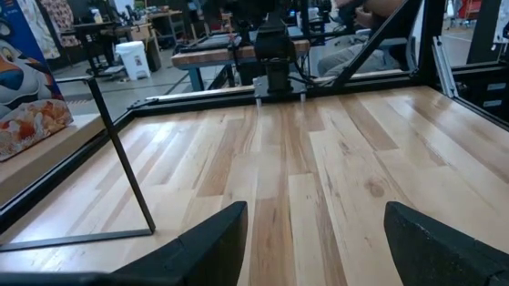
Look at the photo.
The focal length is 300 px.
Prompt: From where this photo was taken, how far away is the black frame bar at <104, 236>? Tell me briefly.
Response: About 0.344 meters from the camera.

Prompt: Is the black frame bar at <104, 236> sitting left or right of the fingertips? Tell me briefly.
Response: Looks like left.

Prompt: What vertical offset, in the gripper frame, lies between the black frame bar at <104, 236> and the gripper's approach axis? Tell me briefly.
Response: 0.141 meters down in the tool frame.

